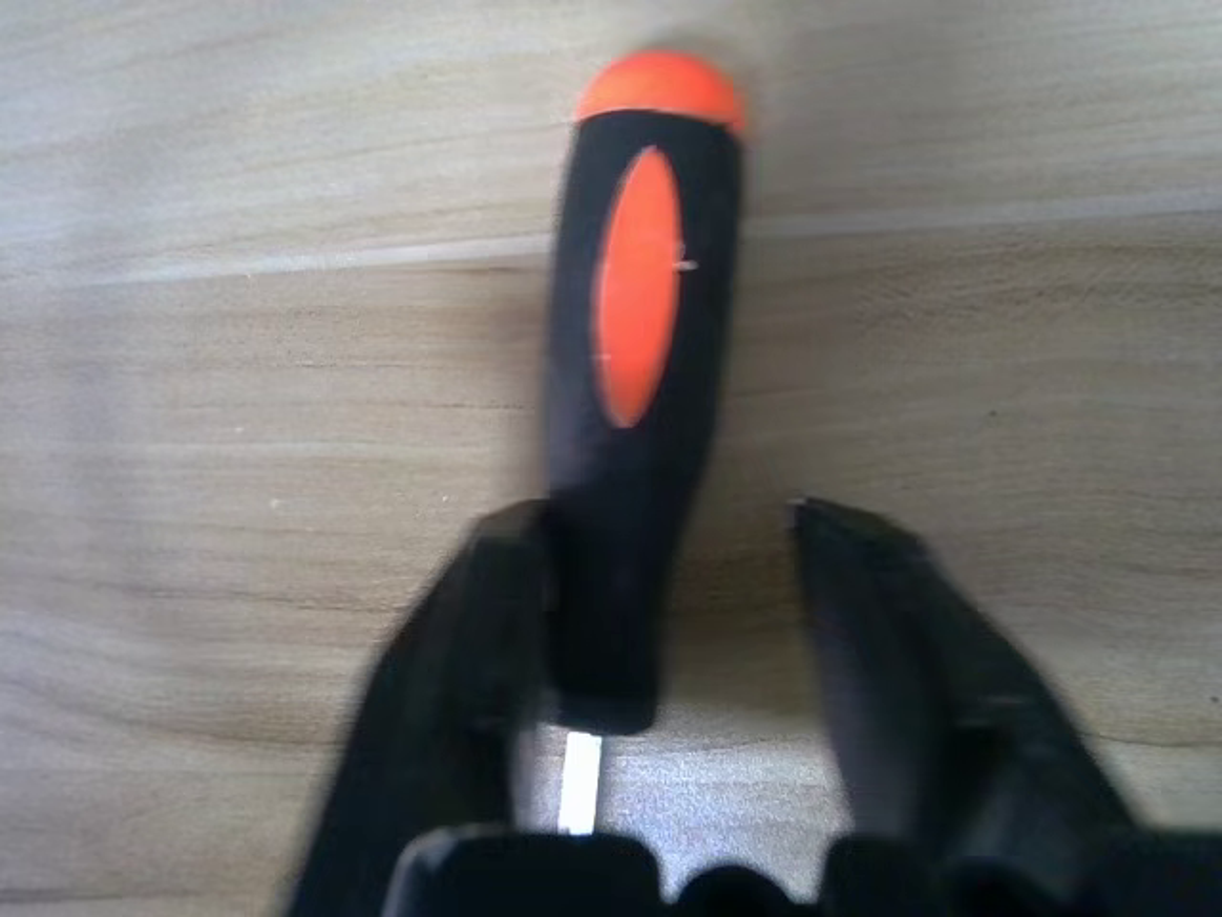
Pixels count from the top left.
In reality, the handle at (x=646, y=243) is 0.025 meters wide.
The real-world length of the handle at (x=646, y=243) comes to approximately 0.095 meters.
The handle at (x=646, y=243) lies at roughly 0.098 meters from the camera.
